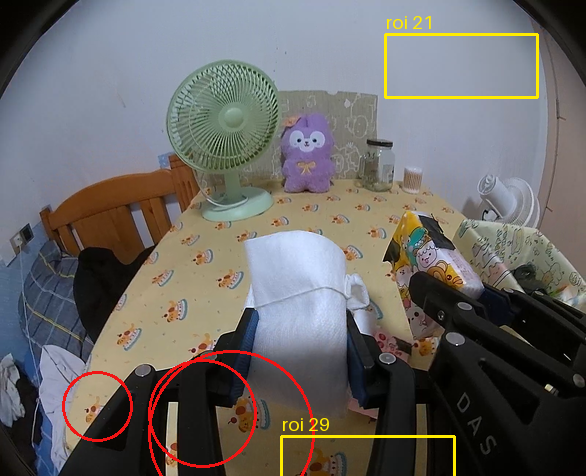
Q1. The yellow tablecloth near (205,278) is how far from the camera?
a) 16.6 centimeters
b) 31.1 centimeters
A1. b) 31.1 centimeters

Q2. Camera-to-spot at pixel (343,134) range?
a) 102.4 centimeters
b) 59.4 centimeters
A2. b) 59.4 centimeters

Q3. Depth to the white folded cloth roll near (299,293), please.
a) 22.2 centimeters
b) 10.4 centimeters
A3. b) 10.4 centimeters

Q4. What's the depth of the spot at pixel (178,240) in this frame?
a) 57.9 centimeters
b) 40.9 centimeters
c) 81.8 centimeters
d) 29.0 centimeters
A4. b) 40.9 centimeters

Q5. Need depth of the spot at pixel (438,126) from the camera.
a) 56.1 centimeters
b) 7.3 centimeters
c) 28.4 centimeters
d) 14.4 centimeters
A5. a) 56.1 centimeters

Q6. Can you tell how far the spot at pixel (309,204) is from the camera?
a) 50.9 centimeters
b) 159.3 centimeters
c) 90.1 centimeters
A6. a) 50.9 centimeters

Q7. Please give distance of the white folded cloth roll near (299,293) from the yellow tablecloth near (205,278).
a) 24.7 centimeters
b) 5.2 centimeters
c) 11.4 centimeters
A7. a) 24.7 centimeters

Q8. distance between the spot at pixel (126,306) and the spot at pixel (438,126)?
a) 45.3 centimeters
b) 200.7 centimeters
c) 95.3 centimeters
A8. c) 95.3 centimeters

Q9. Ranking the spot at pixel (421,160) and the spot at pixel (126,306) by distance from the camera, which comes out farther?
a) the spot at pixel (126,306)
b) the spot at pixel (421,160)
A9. b) the spot at pixel (421,160)

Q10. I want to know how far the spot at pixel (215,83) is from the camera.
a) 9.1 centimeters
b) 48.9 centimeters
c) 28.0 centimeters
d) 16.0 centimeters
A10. c) 28.0 centimeters

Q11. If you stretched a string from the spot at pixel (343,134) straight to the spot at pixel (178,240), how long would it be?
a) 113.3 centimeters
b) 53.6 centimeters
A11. b) 53.6 centimeters

